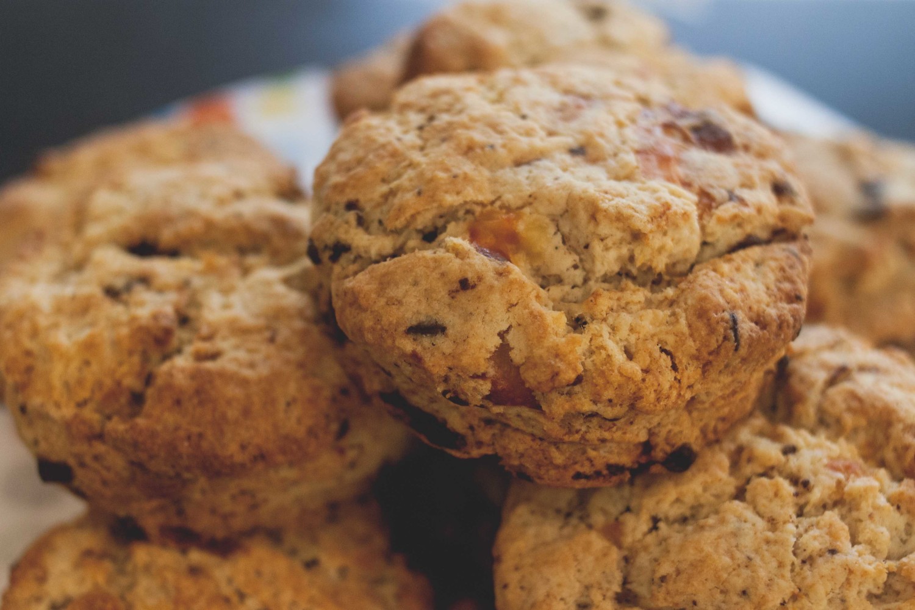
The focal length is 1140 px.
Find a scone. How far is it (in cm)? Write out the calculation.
Position in the image: (562, 267)
Opposite edges: (316, 223), (803, 307)
Apparent span = sqrt((803 - 316)^2 + (307 - 223)^2) = 494 px
True span: about 6.8 cm
Depth = focal length * true span / apparent span = 1140 * 6.8 / 494 = 15.7 cm
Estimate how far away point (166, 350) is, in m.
0.175
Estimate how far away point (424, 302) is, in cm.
15.1
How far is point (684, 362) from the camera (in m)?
0.150
